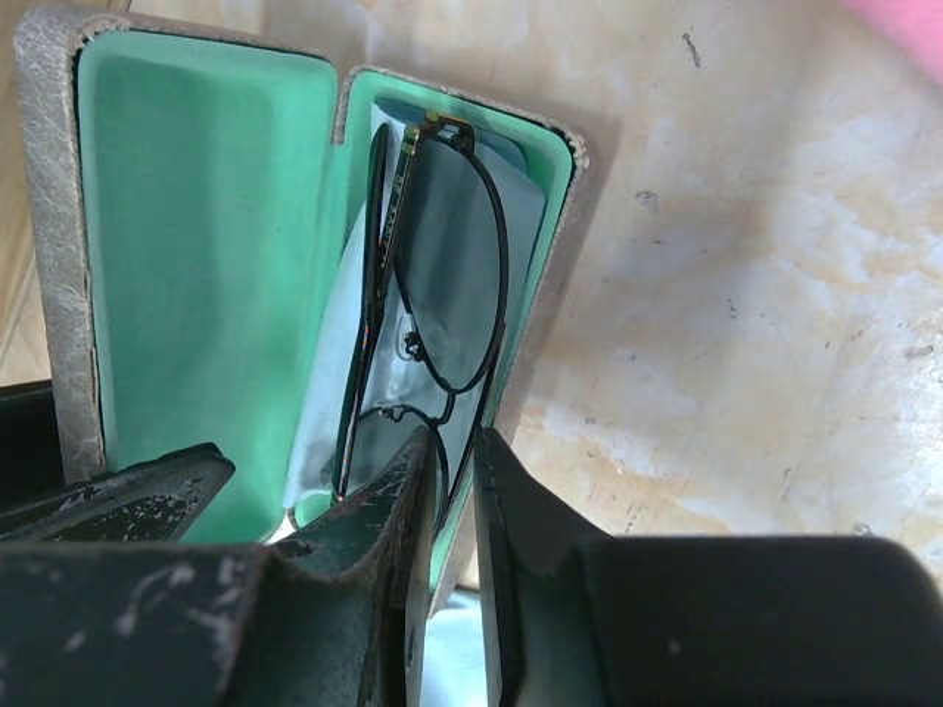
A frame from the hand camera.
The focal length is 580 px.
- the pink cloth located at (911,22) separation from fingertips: 0.118 metres
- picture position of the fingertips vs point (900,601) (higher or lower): higher
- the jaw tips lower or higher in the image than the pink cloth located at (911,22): lower
